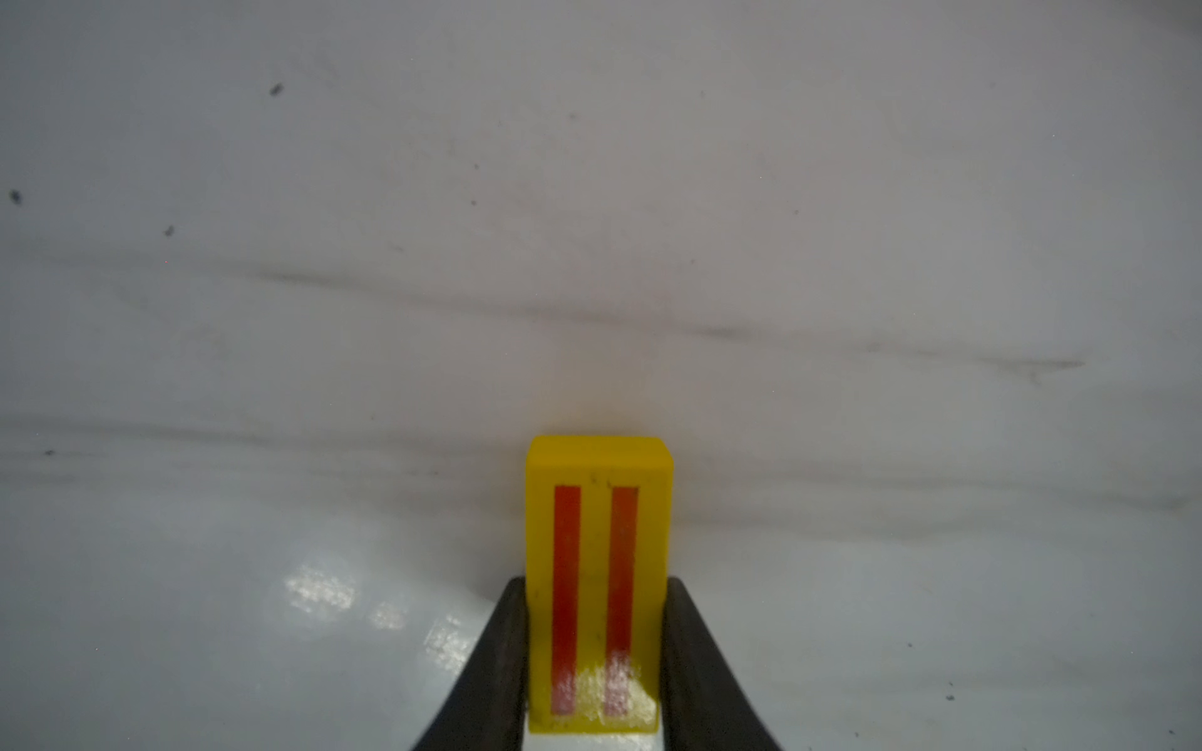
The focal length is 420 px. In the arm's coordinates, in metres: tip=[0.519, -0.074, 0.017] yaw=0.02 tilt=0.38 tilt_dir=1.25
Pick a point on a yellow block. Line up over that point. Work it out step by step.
Yellow block: pixel (598, 521)
Where the gripper would land: (596, 604)
Gap right in the picture ≈ -0.001 m
Gap up in the picture ≈ 0.026 m
Picture right, in the arm's axes = (cos(yaw), sin(yaw)) = (cos(0.02), sin(0.02)) = (1.000, 0.020)
Picture up, in the arm's axes = (-sin(yaw), cos(yaw)) = (-0.020, 1.000)
Move = gap right × picture right + gap up × picture up = -0.001 × (1.000, 0.020) + 0.026 × (-0.020, 1.000) = (-0.002, 0.026) m
New position = tip + move = (0.519, -0.074) + (-0.002, 0.026) = (0.517, -0.048) m
Distance to move = √((-0.002)² + 0.026²) = 0.026 m
Lined up before the move (within 0.02 m)? 0.026 ≥ 0.02, so no
